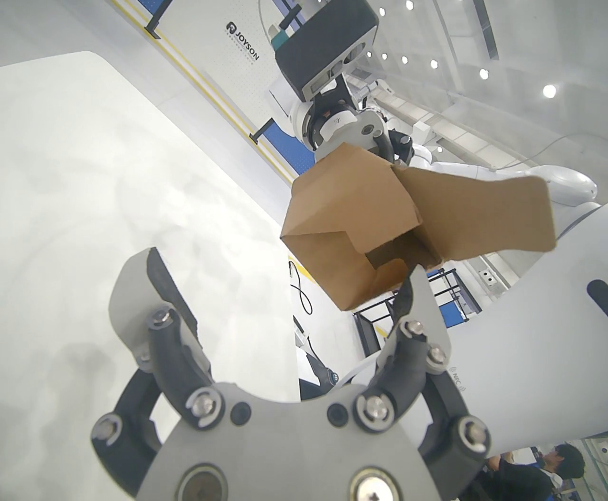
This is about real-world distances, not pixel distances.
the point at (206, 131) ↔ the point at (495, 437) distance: 248.5 cm
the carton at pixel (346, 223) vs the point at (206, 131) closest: the carton at pixel (346, 223)
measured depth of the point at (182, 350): 7.1 cm
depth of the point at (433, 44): 422.9 cm
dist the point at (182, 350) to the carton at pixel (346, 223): 9.9 cm
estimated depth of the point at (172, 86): 193.6 cm
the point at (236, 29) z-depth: 212.2 cm
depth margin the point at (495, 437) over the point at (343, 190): 17.5 cm
